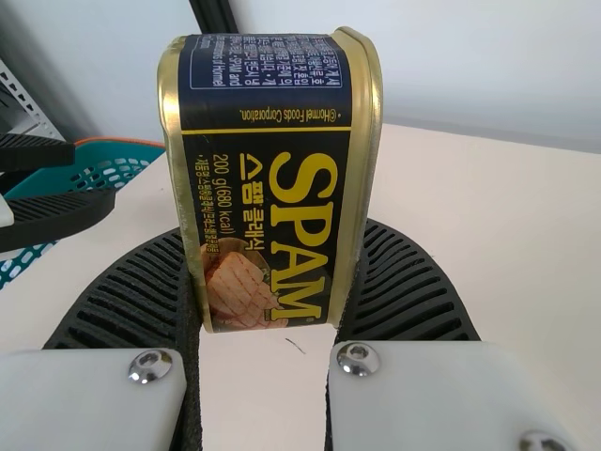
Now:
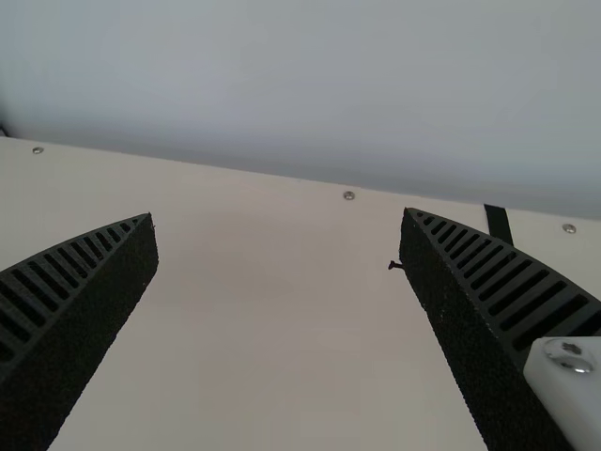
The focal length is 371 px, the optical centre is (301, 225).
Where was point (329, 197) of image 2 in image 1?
out of view
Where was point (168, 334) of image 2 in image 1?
hidden
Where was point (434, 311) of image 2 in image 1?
on the gripper
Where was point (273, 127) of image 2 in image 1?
[564, 97]
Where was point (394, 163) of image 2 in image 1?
out of view
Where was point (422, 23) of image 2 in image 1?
out of view
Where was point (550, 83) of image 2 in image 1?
out of view
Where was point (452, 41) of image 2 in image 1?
out of view
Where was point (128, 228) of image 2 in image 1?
on the gripper
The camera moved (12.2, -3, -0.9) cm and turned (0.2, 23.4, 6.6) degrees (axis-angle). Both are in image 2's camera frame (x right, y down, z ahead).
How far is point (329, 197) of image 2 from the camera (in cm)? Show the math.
Match in image 1: out of view, so can't triangulate
Depth ~ 45.2 cm
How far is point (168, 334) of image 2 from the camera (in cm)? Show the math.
Match in image 1: hidden, so can't triangulate
Depth ~ 33.3 cm
